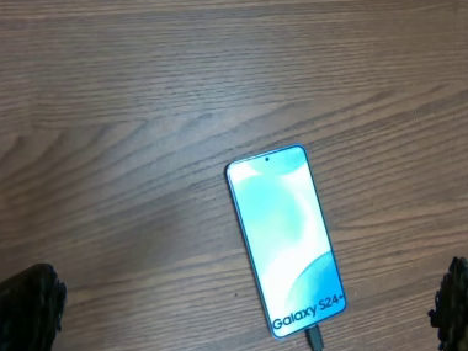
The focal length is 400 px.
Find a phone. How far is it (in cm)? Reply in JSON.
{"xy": [270, 177], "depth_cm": 35.2}
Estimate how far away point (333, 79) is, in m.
0.388
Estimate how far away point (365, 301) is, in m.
0.380
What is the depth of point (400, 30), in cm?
41.5
